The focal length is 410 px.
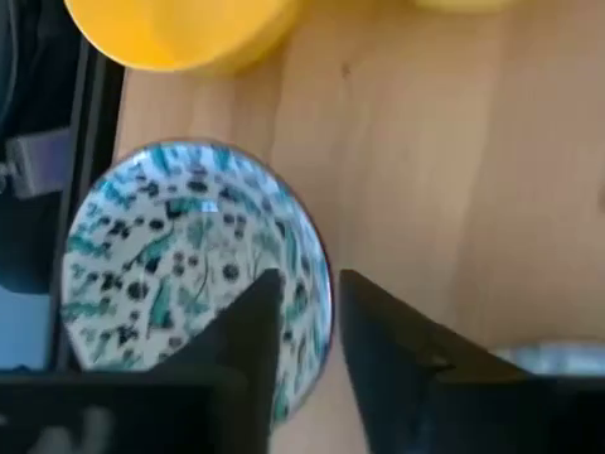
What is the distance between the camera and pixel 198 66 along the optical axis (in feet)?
0.598

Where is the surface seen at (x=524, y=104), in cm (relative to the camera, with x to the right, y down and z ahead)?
(9.4, -5.2, 17.9)

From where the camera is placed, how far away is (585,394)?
36 mm

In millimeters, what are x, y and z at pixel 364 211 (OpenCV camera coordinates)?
(30, -8, 199)

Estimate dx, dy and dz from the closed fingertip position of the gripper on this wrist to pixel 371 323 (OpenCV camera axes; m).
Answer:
(0.012, 0.002, -0.027)

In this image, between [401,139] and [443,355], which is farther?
[401,139]

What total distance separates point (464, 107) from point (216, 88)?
0.413ft

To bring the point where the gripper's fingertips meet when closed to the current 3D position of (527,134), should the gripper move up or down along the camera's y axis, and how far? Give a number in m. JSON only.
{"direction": "up", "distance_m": 0.057}

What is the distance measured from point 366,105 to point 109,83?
15.8cm

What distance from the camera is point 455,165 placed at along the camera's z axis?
0.187m

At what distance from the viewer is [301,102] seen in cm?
20.6

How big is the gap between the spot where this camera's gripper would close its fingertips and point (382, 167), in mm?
104

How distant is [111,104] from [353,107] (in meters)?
0.151

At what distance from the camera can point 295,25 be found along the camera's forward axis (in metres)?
0.205

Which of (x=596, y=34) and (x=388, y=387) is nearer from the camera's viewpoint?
(x=388, y=387)

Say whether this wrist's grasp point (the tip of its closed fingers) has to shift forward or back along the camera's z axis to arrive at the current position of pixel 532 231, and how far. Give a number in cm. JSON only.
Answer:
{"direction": "forward", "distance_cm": 7.0}

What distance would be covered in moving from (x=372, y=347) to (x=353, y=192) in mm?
124

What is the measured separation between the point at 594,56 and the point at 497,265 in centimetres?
9.3

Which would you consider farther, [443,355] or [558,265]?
[558,265]

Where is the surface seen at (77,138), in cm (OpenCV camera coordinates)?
(-14.2, -5.6, 24.4)

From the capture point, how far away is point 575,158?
0.573ft

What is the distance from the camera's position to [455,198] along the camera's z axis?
7.39 inches

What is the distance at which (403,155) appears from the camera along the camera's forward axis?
193 millimetres

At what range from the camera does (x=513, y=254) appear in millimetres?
182

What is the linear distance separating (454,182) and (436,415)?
0.145 m
